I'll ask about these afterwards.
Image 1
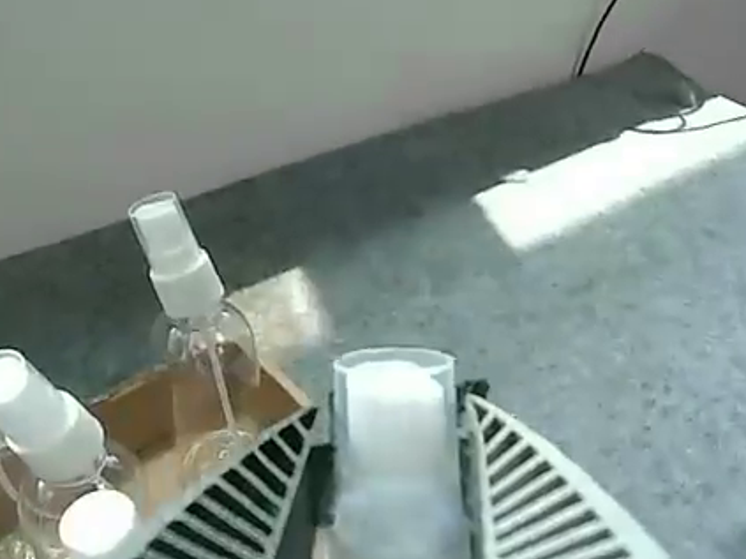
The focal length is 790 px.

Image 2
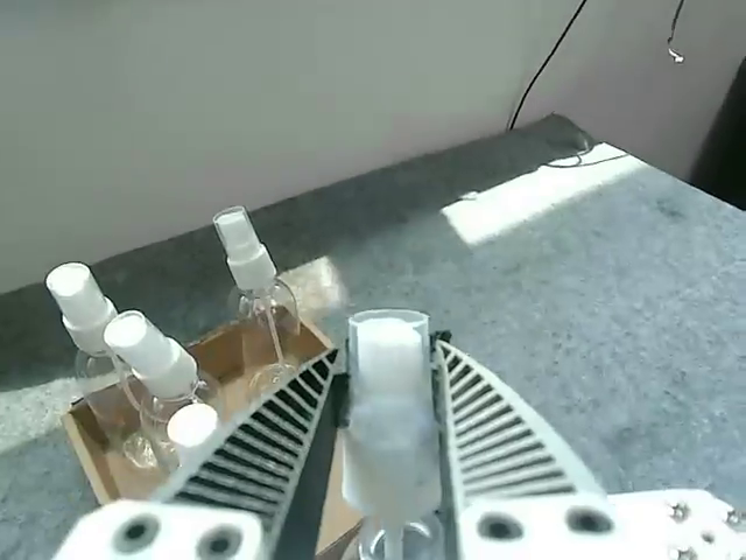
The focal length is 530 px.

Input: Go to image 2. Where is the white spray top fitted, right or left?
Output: left
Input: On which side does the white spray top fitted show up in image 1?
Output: left
